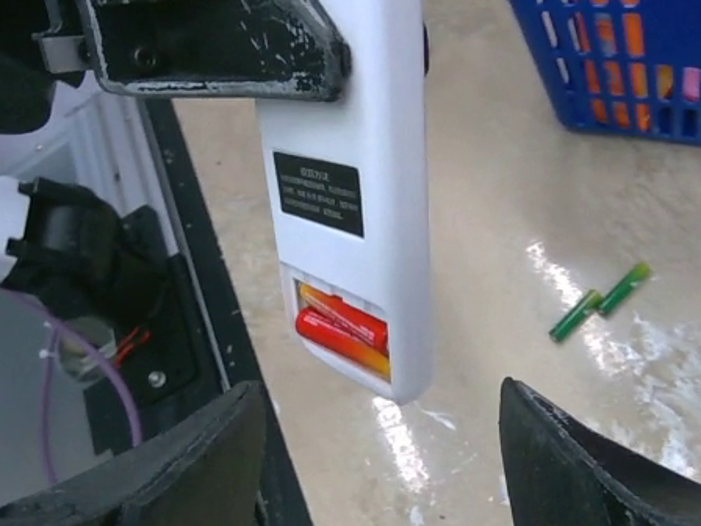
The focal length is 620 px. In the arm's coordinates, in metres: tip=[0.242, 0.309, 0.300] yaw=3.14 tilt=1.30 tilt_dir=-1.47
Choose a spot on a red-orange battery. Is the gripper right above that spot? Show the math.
Red-orange battery: at (337, 334)
Where the gripper would land: (400, 407)
Offset right in the image ≈ -0.018 m
Offset up in the image ≈ 0.023 m
Image right, in the arm's axes = (cos(yaw), sin(yaw)) = (cos(3.14), sin(3.14)) = (-1.000, 0.002)
Image up, in the arm's axes = (-sin(yaw), cos(yaw)) = (-0.002, -1.000)
Move = offset right × image right + offset up × image up = -0.018 × (-1.000, 0.002) + 0.023 × (-0.002, -1.000) = (0.018, -0.023) m
Goal = tip + move = (0.242, 0.309) + (0.018, -0.023) = (0.260, 0.286) m
Distance to move = √(0.018² + (-0.023)²) = 0.029 m
Lined up (within 0.02 m)? 0.029 ≥ 0.02, so no
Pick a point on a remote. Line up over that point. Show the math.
Remote: at (351, 168)
Where the gripper would land: (400, 407)
Offset right in the image ≈ 0.004 m
Offset up in the image ≈ 0.044 m
Image right, in the arm's axes = (cos(yaw), sin(yaw)) = (cos(3.14), sin(3.14)) = (-1.000, 0.002)
Image up, in the arm's axes = (-sin(yaw), cos(yaw)) = (-0.002, -1.000)
Move = offset right × image right + offset up × image up = 0.004 × (-1.000, 0.002) + 0.044 × (-0.002, -1.000) = (-0.004, -0.044) m
Goal = tip + move = (0.242, 0.309) + (-0.004, -0.044) = (0.238, 0.265) m
Distance to move = √((-0.004)² + (-0.044)²) = 0.044 m
Lined up before the move (within 0.02 m)? 0.044 ≥ 0.02, so no
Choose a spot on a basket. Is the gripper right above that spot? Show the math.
Basket: at (560, 13)
Where the gripper would land: (400, 407)
Offset right in the image ≈ 0.058 m
Offset up in the image ≈ 0.254 m
Image right, in the arm's axes = (cos(yaw), sin(yaw)) = (cos(3.14), sin(3.14)) = (-1.000, 0.002)
Image up, in the arm's axes = (-sin(yaw), cos(yaw)) = (-0.002, -1.000)
Move = offset right × image right + offset up × image up = 0.058 × (-1.000, 0.002) + 0.254 × (-0.002, -1.000) = (-0.059, -0.254) m
Goal = tip + move = (0.242, 0.309) + (-0.059, -0.254) = (0.183, 0.055) m
Distance to move = √((-0.059)² + (-0.254)²) = 0.261 m
Lined up (within 0.02 m)? 0.261 ≥ 0.02, so no
